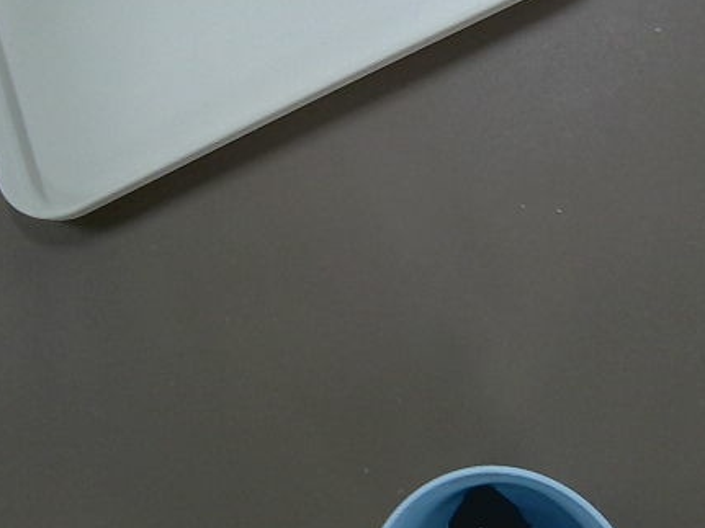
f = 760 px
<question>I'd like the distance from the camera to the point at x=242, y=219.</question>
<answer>0.34 m</answer>
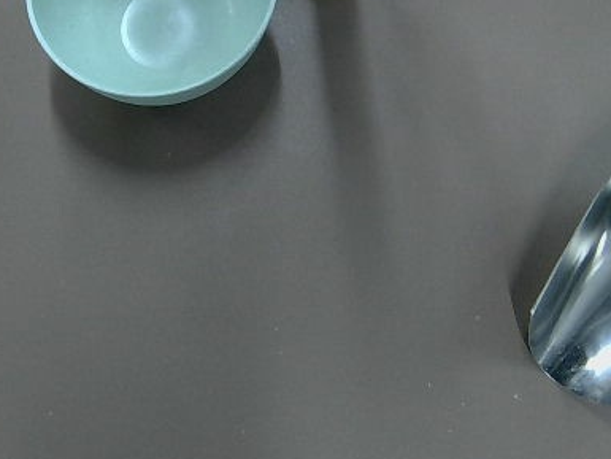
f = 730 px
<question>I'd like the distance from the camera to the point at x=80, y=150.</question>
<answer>0.41 m</answer>
